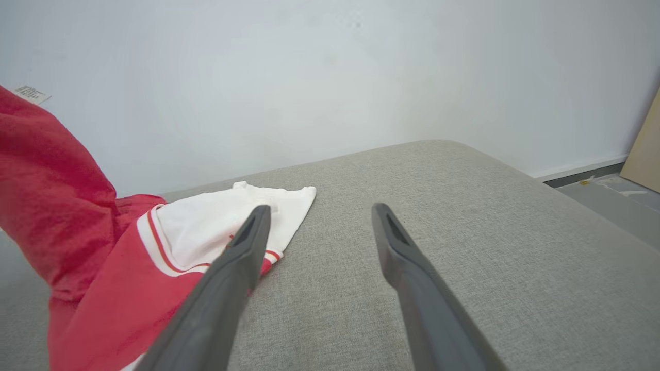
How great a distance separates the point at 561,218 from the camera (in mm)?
241

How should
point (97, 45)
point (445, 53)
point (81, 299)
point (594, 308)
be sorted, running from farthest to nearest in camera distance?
point (445, 53) > point (97, 45) > point (81, 299) > point (594, 308)

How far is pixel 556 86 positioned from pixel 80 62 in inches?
42.26

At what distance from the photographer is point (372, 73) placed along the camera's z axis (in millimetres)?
551

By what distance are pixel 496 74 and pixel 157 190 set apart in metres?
0.854

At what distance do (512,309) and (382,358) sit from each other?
0.098 meters

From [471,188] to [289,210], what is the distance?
22.0 centimetres

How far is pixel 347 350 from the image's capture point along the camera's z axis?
16.4cm

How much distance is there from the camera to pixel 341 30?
503 mm

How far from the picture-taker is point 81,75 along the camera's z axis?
46.1cm

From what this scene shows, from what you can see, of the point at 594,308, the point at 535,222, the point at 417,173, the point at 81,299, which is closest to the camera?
the point at 594,308

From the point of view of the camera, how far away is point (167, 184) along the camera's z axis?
1.934 ft

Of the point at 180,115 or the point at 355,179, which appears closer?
the point at 355,179

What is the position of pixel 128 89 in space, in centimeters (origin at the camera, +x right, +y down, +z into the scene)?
(-40.0, -22.8, 48.7)

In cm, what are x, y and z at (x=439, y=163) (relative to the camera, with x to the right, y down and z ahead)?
(16.1, -6.1, 37.1)

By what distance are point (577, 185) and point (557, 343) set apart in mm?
901

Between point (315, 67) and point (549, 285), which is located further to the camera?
point (315, 67)

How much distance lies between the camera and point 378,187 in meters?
0.323

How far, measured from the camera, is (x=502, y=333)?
0.160 m

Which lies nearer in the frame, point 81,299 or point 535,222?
point 81,299

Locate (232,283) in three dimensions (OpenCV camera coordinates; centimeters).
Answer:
(-2.9, 2.3, 7.4)

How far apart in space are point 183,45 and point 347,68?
12.75 inches

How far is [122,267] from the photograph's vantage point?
210 millimetres
